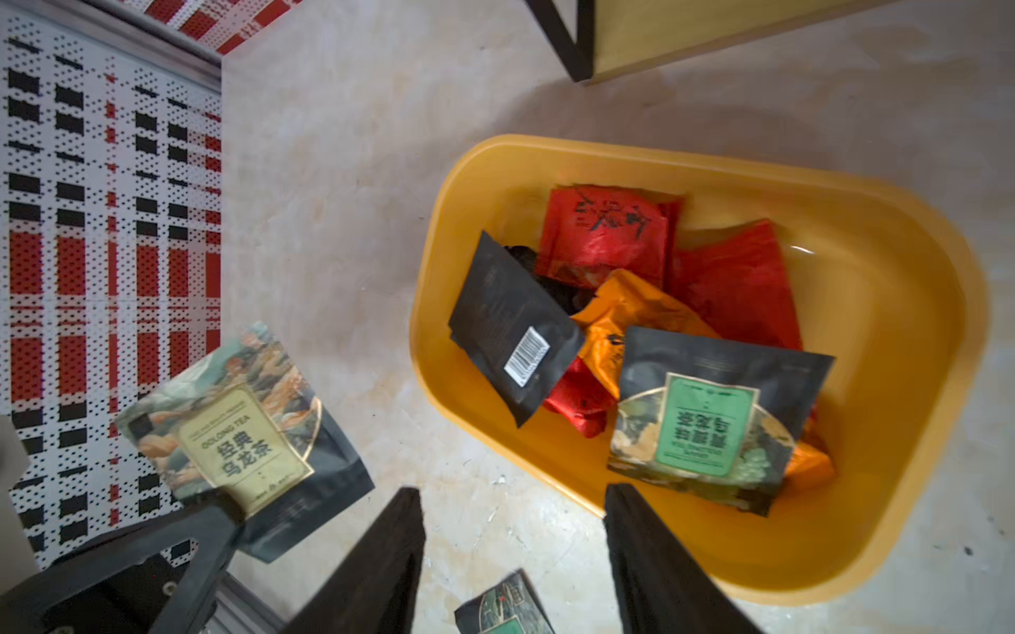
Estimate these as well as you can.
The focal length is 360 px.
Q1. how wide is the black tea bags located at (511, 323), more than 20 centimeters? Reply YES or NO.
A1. NO

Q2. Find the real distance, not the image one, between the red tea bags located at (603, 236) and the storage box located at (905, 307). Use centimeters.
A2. 13.8 centimeters

